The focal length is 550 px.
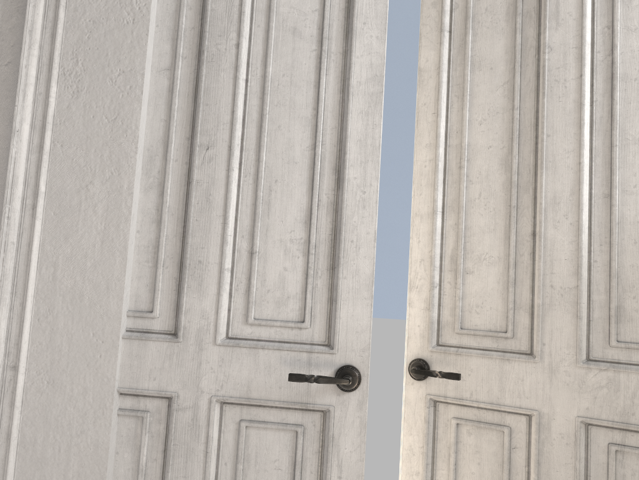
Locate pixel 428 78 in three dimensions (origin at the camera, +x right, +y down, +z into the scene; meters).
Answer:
(0.42, -0.64, 2.13)

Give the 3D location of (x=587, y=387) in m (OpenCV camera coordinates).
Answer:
(0.84, 0.45, 1.74)

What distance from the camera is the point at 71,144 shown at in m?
1.83

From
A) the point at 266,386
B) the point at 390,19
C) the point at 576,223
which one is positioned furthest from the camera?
the point at 390,19

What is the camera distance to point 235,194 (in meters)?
1.78

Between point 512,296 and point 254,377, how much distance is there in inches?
35.7

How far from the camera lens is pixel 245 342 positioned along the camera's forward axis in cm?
172

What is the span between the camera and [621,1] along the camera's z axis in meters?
1.83

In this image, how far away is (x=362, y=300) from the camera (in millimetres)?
1689

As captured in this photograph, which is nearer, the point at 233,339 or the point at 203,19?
the point at 233,339

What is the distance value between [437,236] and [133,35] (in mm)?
1266

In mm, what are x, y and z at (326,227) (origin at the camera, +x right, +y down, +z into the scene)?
(21, -53, 1745)

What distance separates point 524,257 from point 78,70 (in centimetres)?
164

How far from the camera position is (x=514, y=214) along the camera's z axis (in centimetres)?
192

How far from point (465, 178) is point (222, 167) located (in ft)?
2.89

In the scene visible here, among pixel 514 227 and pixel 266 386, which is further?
pixel 514 227

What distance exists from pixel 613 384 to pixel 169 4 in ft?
6.21

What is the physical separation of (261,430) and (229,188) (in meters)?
0.76

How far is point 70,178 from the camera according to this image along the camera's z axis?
1.82 metres

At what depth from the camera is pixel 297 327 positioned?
1723 mm

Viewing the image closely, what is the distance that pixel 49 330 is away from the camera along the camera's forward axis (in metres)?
1.77

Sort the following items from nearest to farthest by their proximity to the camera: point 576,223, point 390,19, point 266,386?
1. point 266,386
2. point 576,223
3. point 390,19
